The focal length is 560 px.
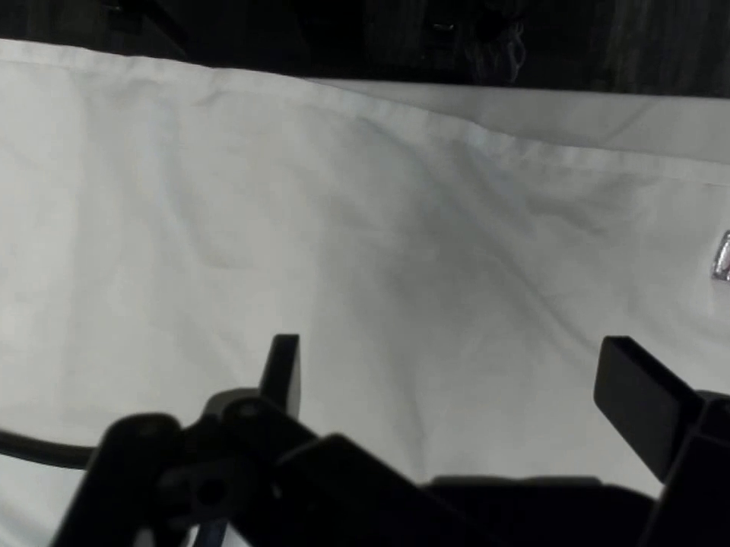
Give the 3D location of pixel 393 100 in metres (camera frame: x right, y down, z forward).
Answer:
(0.015, -0.092, 0.297)

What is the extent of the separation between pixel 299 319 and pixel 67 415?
150 mm

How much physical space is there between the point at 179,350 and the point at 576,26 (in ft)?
4.013

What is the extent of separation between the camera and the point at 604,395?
0.523 feet

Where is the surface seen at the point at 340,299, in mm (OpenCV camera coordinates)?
(-14, 15, 309)

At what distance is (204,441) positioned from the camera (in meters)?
0.111

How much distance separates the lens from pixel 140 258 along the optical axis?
30.9cm

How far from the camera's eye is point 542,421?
12.34 inches

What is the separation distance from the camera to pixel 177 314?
0.313 m

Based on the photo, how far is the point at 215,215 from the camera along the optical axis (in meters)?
0.306

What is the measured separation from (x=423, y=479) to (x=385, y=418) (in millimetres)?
42

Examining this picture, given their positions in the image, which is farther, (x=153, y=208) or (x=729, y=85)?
(x=729, y=85)

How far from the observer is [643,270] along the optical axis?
302mm

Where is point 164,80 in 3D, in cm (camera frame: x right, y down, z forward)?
(-10.8, -10.4, 29.8)

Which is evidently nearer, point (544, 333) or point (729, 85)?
point (544, 333)

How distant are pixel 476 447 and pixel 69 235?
258 millimetres

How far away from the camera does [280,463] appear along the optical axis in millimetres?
94

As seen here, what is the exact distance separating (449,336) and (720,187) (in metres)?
0.159

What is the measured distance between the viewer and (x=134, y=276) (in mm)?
311

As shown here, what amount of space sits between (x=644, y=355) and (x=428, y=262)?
0.548ft
